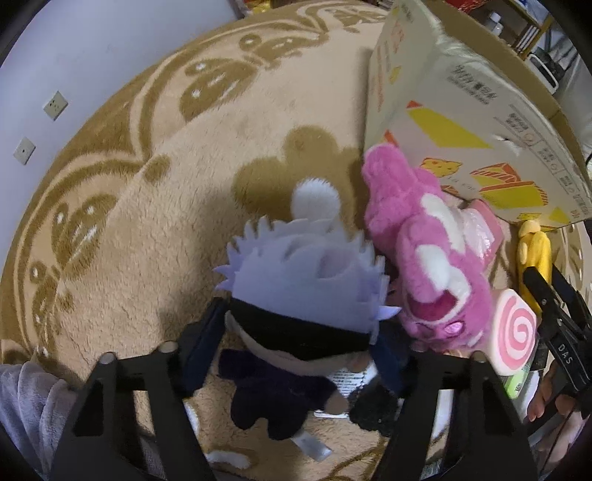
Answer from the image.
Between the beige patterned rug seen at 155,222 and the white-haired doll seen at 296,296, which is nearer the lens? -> The white-haired doll, by the look of it.
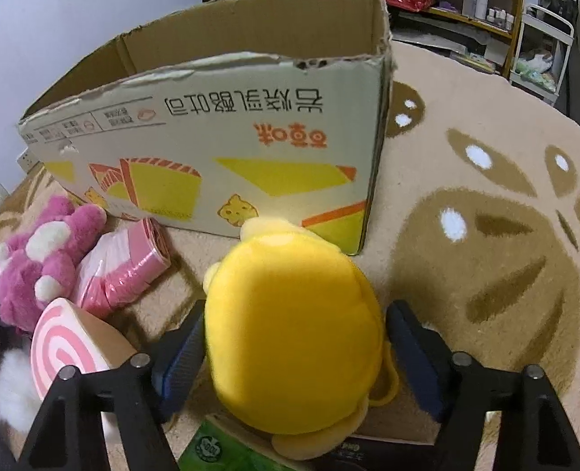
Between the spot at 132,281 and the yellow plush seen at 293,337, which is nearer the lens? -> The yellow plush seen at 293,337, by the look of it.
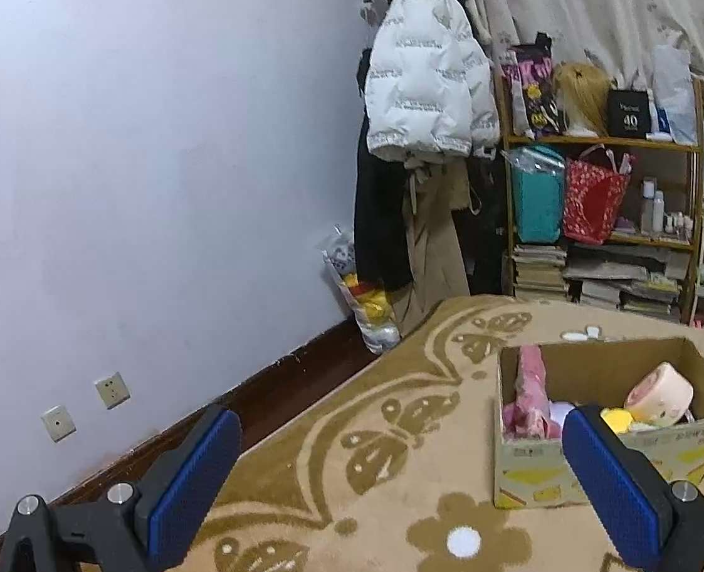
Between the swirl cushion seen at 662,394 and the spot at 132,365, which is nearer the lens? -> The swirl cushion seen at 662,394, by the look of it.
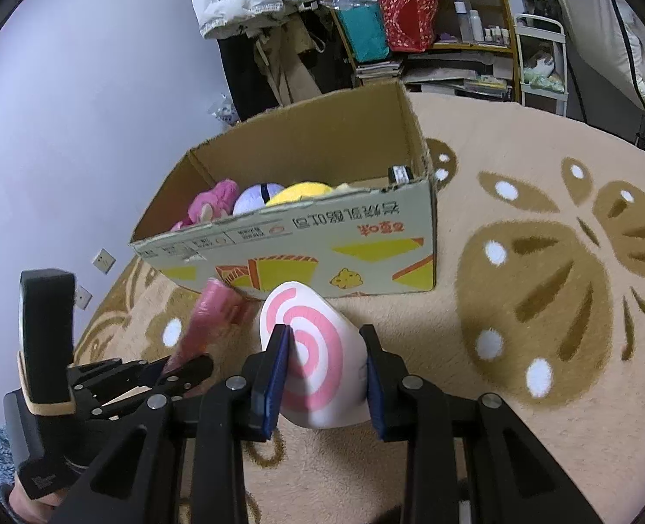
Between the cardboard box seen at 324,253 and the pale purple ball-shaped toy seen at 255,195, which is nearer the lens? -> The cardboard box, by the look of it.
